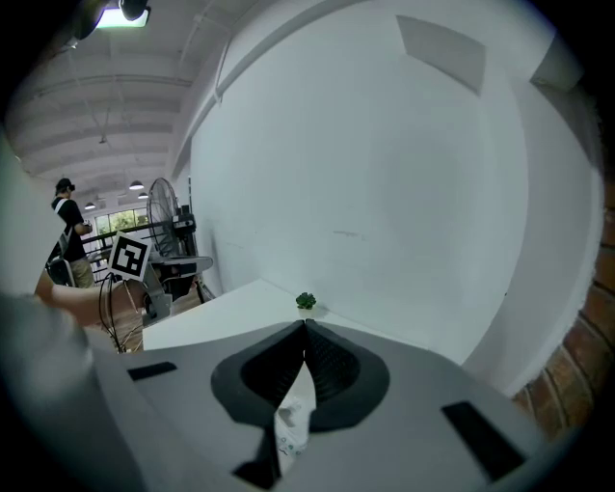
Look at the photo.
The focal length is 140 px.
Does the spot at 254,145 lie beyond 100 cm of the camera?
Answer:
no
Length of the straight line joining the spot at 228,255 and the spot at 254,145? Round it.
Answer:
74 cm
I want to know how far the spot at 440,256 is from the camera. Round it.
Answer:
28 cm
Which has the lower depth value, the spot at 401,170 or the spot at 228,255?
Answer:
the spot at 401,170
